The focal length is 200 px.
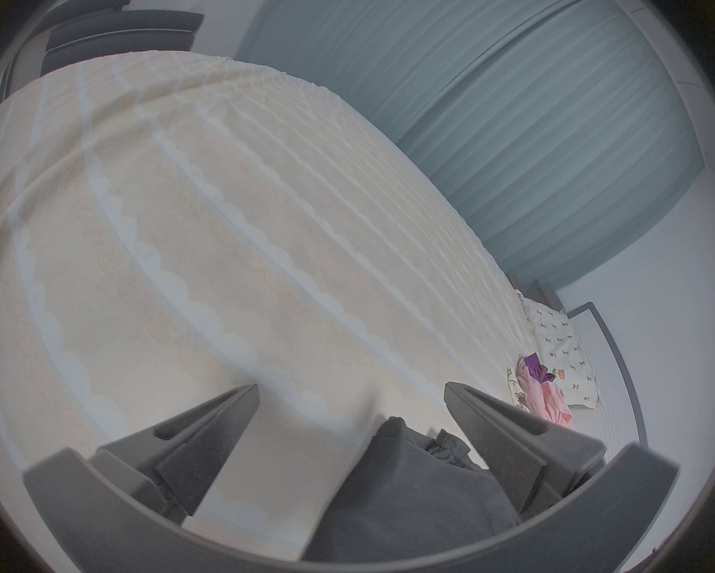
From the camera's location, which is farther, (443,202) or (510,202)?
(510,202)

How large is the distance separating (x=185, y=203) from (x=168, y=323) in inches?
3.81

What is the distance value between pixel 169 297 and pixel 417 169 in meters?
1.07

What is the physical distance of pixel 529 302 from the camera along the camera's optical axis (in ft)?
3.33

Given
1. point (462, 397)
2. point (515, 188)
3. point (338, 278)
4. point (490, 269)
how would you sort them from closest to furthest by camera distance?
1. point (462, 397)
2. point (338, 278)
3. point (490, 269)
4. point (515, 188)

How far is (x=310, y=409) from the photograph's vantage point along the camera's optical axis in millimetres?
117

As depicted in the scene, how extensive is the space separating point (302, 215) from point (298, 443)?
0.20 m

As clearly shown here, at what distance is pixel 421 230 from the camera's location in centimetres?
41.0

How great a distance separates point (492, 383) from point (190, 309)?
0.43 meters

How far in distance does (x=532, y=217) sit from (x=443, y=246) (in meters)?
1.20

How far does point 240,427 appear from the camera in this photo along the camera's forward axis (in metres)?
0.07

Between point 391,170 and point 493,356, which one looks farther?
point 391,170

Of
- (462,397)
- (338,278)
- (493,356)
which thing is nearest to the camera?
(462,397)

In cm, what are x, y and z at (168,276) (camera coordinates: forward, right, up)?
(9.6, -11.6, 0.6)

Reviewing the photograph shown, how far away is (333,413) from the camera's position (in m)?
0.12

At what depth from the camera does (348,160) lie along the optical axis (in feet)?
1.20

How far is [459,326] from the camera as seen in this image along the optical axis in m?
0.31

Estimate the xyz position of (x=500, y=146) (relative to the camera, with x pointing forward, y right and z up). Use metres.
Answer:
(0.936, 0.872, 0.843)

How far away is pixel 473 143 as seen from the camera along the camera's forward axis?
99.2cm

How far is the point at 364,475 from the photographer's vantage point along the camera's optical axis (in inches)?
3.91

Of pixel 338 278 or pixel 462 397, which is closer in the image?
pixel 462 397

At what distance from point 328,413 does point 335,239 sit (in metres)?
0.16

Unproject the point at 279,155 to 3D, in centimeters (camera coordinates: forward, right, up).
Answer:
(22.9, -10.1, 17.2)
